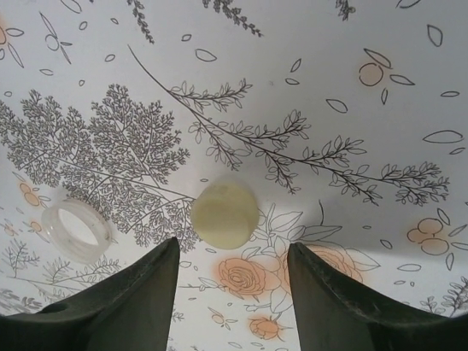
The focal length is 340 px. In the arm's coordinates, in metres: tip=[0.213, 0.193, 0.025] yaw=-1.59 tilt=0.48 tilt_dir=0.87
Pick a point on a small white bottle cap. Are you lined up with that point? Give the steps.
Small white bottle cap: pixel (224, 211)
Spot straight below the gripper: (234, 243)
Offset right in the picture: about -0.005 m
Offset up in the picture: about 0.016 m
Picture right, in the arm's axes = (cos(yaw), sin(yaw)) = (cos(-1.59), sin(-1.59)) = (-0.019, -1.000)
Picture up, in the arm's axes = (-sin(yaw), cos(yaw)) = (1.000, -0.019)
Move = offset right * picture right + offset up * picture up = -0.005 * (-0.019, -1.000) + 0.016 * (1.000, -0.019) = (0.016, 0.005) m
Target = tip + move = (0.213, 0.193) + (0.016, 0.005) = (0.229, 0.198) m
Distance to move = sqrt(0.016^2 + 0.005^2) = 0.017 m
Lined up (within 0.02 m)? 0.017 < 0.02, so yes
